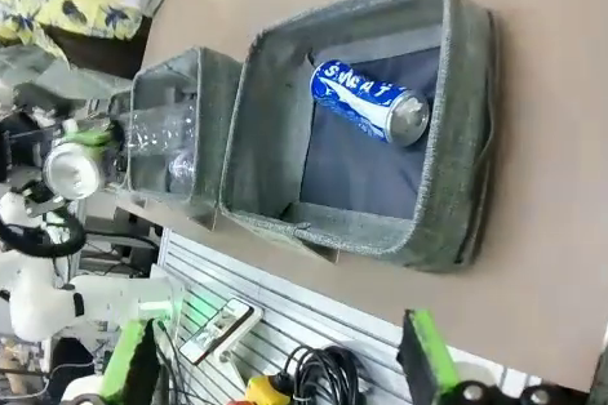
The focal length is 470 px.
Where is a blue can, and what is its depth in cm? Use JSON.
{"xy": [389, 111], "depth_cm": 37.6}
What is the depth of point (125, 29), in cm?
127.9
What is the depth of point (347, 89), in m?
0.427
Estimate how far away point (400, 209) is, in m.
0.410
